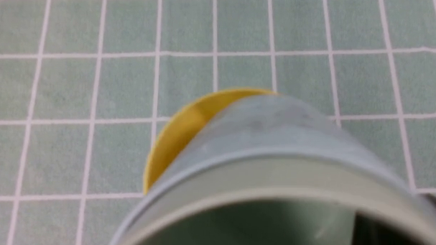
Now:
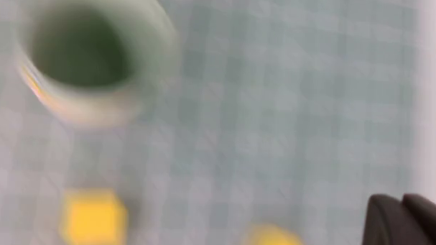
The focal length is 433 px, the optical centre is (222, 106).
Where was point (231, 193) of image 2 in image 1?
out of view
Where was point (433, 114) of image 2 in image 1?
out of view
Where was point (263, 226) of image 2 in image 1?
out of view
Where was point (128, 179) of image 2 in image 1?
out of view
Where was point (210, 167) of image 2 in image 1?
out of view
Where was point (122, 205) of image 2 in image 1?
out of view
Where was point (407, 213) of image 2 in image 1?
on the gripper
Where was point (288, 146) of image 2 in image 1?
out of view
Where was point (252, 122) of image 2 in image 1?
out of view
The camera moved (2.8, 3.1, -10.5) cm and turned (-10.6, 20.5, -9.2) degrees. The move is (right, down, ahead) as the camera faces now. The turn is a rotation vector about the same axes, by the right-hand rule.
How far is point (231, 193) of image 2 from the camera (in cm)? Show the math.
Match in image 1: out of view, so can't triangulate
Depth ≈ 39.1 cm
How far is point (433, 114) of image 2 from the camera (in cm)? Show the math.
Match in image 1: out of view, so can't triangulate
Depth ≈ 48.8 cm
